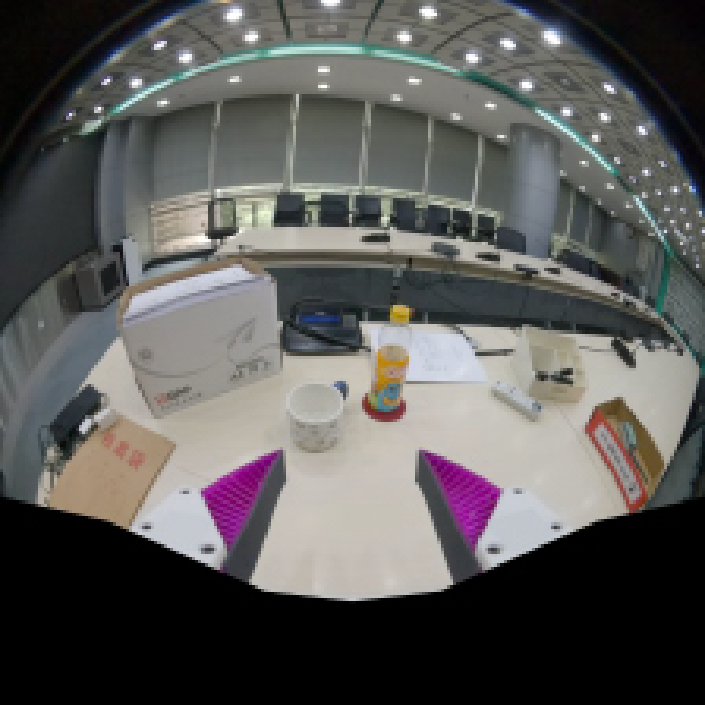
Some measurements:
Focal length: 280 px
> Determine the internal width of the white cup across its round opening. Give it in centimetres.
Around 8.7 cm
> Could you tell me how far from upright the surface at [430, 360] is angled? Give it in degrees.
Around 88 degrees
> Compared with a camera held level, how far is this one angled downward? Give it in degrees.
Around 34 degrees
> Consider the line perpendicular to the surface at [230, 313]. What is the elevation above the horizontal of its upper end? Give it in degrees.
Around 1 degree
